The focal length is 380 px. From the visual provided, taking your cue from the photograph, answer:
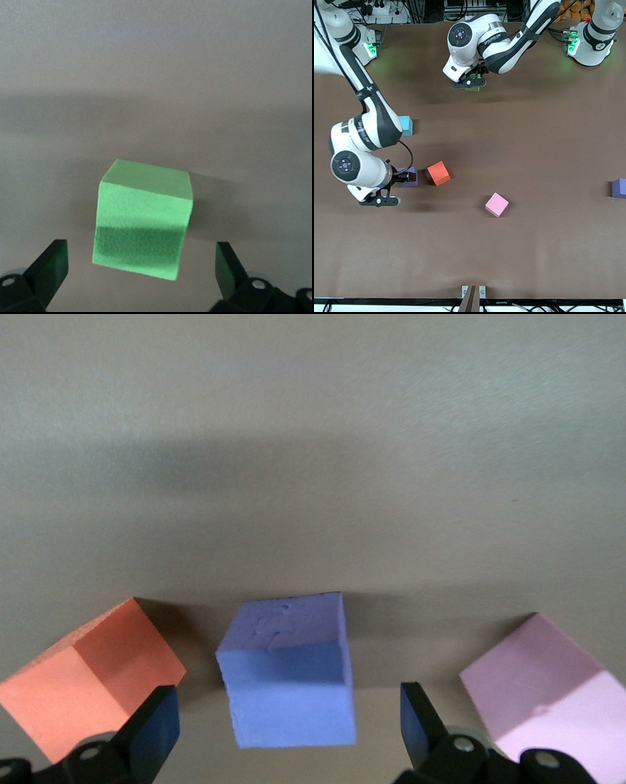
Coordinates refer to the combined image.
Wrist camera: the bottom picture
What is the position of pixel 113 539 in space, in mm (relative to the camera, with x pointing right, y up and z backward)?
(-124, 7, -230)

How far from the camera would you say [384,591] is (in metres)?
0.225

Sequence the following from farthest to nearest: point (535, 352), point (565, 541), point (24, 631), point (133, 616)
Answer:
point (24, 631)
point (133, 616)
point (565, 541)
point (535, 352)

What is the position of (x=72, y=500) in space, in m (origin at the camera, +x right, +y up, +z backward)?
(-0.145, 0.030, -0.224)

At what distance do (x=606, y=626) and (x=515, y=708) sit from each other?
3.39 inches

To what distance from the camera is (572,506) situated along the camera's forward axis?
0.665ft

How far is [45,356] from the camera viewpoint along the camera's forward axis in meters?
0.201

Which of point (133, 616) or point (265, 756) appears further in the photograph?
point (265, 756)

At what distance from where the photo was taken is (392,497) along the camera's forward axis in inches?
8.22

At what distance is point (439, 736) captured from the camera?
0.112 m

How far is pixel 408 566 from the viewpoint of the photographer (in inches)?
8.64

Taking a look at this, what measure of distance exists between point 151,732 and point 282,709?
71 millimetres

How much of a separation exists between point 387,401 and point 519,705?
16.6cm

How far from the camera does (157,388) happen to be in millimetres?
201

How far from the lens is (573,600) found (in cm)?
21.7

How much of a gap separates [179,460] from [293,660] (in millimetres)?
127

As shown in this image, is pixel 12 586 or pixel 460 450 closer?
pixel 460 450

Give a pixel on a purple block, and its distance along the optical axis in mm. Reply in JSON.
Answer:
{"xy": [286, 671], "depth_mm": 177}
